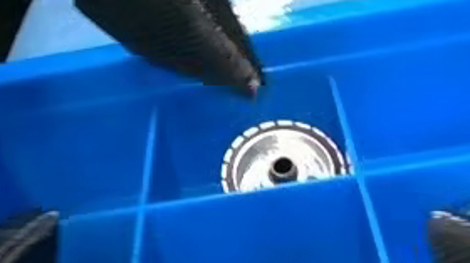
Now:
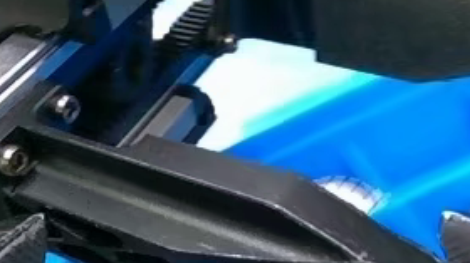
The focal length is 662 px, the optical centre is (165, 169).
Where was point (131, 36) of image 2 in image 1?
moved
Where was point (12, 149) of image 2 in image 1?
moved
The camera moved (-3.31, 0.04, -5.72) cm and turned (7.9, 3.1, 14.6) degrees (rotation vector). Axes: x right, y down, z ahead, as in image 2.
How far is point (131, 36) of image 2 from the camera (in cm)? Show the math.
In image 1: it moved, so can't triangulate
Depth by eye ≈ 13.5 cm
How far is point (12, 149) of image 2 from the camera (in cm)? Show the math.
In image 1: it moved, so can't triangulate
Depth by eye ≈ 10.5 cm
